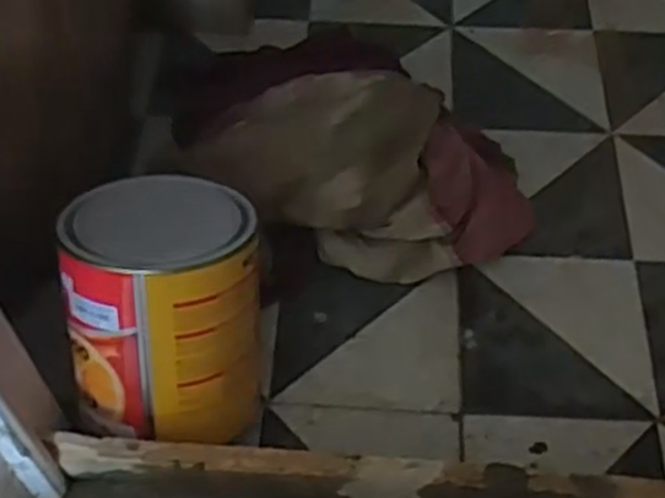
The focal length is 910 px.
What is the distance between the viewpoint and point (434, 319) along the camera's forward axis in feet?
2.03

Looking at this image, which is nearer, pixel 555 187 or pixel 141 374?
pixel 141 374

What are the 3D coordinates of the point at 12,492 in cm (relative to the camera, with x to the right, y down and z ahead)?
(-16.1, 12.3, 46.1)

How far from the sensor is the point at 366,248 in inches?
24.86

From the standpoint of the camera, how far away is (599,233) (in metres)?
0.67

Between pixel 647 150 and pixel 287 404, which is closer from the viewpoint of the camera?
pixel 287 404

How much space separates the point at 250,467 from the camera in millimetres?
465

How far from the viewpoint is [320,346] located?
0.61 metres

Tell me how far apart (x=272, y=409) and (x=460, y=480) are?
0.16 metres

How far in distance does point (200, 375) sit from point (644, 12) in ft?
1.81

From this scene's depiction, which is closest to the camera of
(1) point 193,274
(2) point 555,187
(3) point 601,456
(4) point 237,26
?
(1) point 193,274

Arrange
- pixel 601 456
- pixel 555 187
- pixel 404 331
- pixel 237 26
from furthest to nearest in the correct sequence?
pixel 237 26 > pixel 555 187 > pixel 404 331 > pixel 601 456

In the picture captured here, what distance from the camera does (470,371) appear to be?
59.4cm

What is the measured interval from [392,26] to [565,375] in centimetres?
37.4

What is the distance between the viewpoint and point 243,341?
0.51m

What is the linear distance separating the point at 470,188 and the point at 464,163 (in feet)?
0.06

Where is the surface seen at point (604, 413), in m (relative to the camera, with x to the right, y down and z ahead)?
(0.171, 0.104, 0.567)

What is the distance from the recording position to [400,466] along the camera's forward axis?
0.46 metres

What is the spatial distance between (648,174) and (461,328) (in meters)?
0.20

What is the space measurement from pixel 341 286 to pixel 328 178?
0.275 feet

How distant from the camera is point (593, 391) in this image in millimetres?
577

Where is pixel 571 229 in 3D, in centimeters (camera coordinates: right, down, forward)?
(17.9, -1.4, 67.8)
